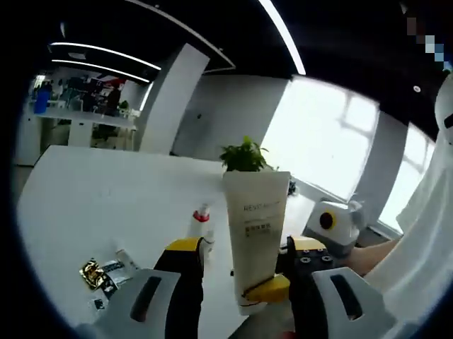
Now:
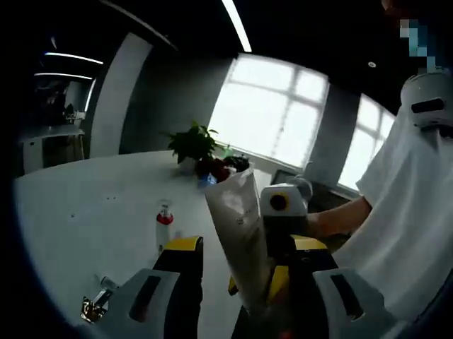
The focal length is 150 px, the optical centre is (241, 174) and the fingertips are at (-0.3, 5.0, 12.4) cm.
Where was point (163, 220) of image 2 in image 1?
[199, 217]
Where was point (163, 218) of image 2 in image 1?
[199, 215]
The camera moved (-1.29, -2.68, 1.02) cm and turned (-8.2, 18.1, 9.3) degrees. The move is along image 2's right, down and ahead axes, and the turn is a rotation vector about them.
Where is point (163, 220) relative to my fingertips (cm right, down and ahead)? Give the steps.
Match in image 1: (199, 217)
Lens distortion: too large to triangulate
Estimated depth: about 30.7 cm
Right of the camera: about -18.3 cm
Down from the camera: about 11.0 cm
From the fingertips = (right, down, depth) - fingertips = (-18.3, 11.0, 30.7) - (-0.3, 5.0, 12.4) = (-18.0, 6.0, 18.3) cm
Would the fingertips close on that exact spot? no
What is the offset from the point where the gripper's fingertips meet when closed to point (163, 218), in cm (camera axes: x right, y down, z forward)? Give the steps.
Match in image 1: (199, 215)
Lens distortion: too large to triangulate
Estimated depth: about 30.8 cm
Right of the camera: about -18.5 cm
Down from the camera: about 10.5 cm
From the fingertips = (right, down, depth) - fingertips = (-18.5, 10.5, 30.8) - (-0.3, 5.0, 12.4) = (-18.2, 5.5, 18.4) cm
Would the fingertips close on that exact spot? no
